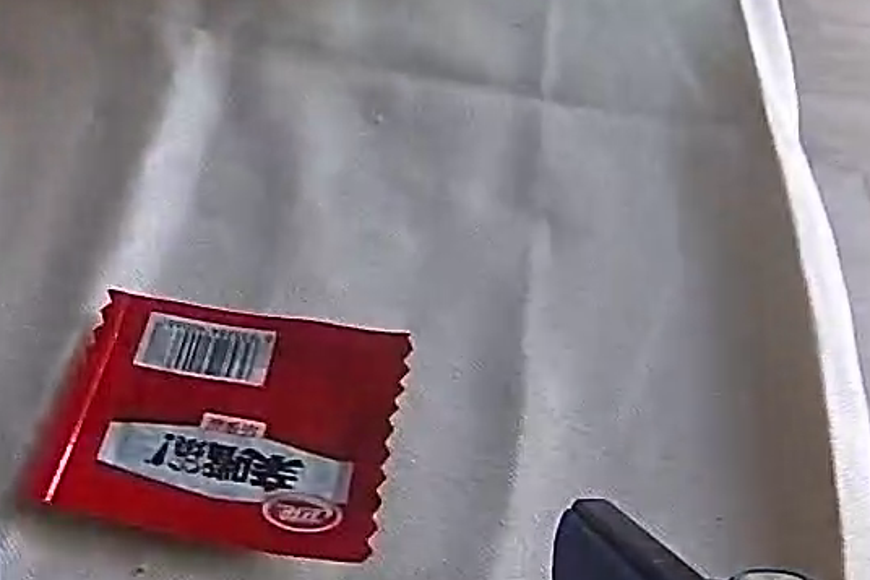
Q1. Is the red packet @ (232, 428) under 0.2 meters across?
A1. yes

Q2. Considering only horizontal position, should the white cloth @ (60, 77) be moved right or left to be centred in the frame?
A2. right

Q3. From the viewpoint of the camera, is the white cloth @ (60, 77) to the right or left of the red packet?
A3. left

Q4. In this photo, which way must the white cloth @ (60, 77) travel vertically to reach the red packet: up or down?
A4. down

